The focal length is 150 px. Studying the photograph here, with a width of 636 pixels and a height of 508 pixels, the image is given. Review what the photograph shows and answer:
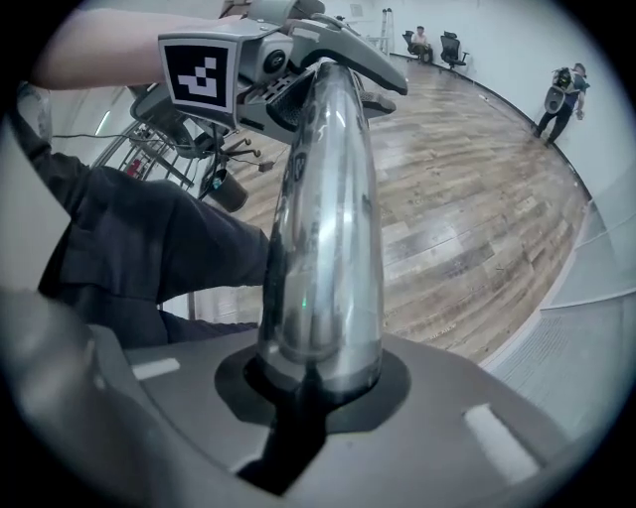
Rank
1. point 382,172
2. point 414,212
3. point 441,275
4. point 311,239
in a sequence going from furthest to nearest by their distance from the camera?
point 382,172
point 414,212
point 441,275
point 311,239

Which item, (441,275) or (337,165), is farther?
(441,275)

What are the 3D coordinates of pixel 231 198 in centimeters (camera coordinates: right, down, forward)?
(-60.8, -35.7, 94.2)

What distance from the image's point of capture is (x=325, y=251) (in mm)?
68

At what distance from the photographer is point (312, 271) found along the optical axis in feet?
0.225

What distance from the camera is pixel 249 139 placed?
1338mm

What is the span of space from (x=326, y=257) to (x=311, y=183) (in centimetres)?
3.7

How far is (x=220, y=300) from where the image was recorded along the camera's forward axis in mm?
847

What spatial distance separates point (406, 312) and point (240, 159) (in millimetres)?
1777

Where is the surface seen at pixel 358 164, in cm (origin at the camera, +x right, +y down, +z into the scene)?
(2.1, -4.5, 7.1)

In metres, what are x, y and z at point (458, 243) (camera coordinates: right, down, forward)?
(0.751, -0.033, 0.632)

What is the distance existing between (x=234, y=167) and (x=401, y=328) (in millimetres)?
1777

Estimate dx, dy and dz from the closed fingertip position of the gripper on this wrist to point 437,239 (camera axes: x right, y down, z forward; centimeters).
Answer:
(63.4, -10.6, 56.1)

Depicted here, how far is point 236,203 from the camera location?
0.986 meters

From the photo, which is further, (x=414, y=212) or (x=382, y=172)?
(x=382, y=172)

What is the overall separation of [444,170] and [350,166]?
122.9cm

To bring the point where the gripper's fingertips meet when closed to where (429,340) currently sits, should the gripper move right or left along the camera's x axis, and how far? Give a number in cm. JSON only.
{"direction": "right", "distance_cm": 51.4}

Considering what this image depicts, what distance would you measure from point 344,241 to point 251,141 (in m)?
1.870

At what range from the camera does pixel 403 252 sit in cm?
68.9

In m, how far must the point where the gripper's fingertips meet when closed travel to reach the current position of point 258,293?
0.794

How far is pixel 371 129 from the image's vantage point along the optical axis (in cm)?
104.1

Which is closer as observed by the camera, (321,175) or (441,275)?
(321,175)

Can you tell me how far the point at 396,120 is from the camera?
1.043 meters

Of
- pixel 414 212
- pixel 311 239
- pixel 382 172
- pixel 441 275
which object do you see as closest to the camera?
pixel 311 239

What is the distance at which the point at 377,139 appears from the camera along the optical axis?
38.77 inches

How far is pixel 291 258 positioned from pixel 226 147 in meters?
2.168

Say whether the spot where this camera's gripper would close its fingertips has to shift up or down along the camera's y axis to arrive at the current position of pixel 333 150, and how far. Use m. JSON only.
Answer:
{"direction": "up", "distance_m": 0.105}
